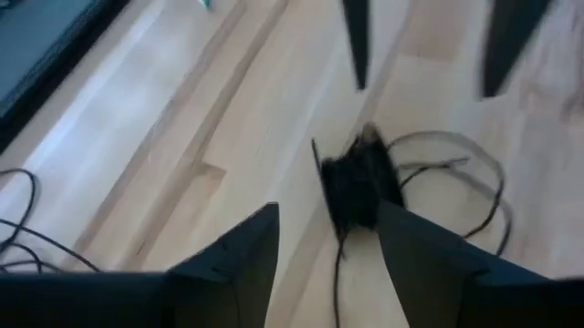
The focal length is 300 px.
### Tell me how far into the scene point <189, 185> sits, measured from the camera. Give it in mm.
Maybe 225 mm.

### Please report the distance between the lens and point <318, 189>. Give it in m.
Point <318, 189> sits about 0.204 m away.

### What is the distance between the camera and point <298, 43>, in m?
It's 0.267 m away.

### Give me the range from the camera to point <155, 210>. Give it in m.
Around 0.221 m.

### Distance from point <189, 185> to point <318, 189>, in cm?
Around 10.0 cm, point to point.

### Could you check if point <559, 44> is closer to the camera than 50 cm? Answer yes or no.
Yes

